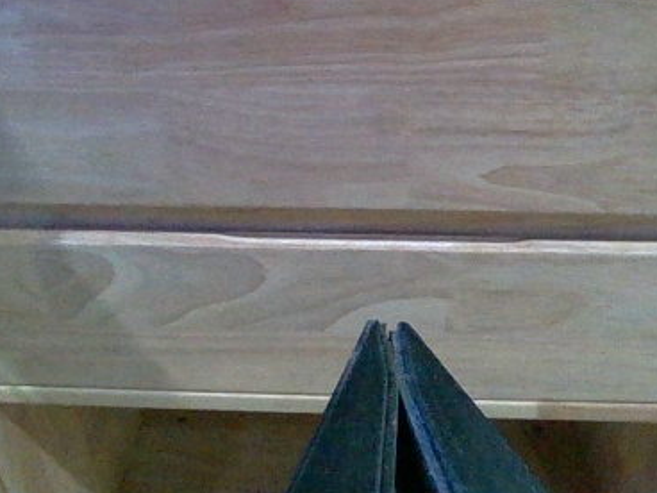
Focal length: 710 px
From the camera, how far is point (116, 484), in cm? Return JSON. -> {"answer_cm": 92.6}
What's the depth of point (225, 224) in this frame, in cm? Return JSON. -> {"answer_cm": 44.7}
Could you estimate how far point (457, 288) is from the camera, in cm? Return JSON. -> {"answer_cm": 46.1}
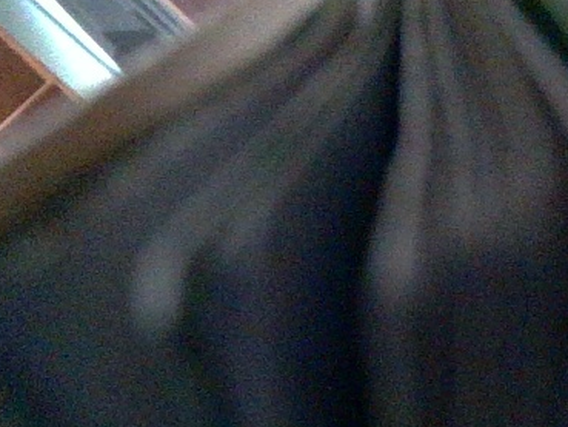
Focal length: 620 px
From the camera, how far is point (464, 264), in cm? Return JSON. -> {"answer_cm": 6.9}
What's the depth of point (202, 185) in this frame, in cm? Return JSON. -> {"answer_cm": 8.1}
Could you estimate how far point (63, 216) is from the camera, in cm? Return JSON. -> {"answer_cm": 8.1}
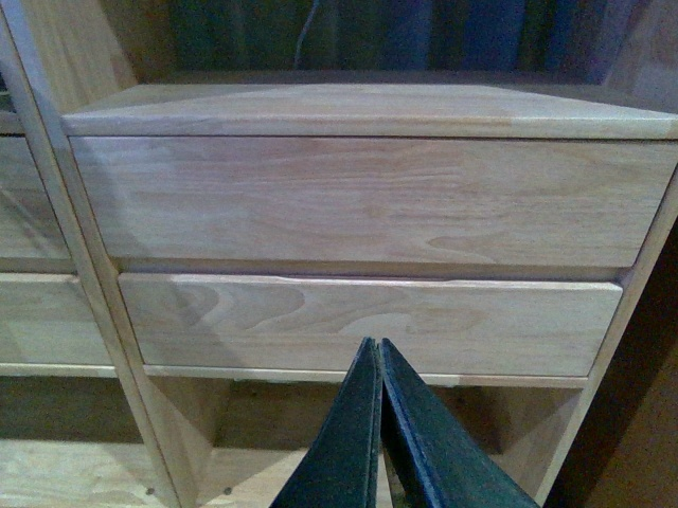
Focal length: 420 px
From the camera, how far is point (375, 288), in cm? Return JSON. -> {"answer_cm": 46.6}
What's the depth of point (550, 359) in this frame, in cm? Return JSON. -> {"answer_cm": 51.3}
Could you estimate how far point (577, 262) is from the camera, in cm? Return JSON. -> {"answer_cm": 43.7}
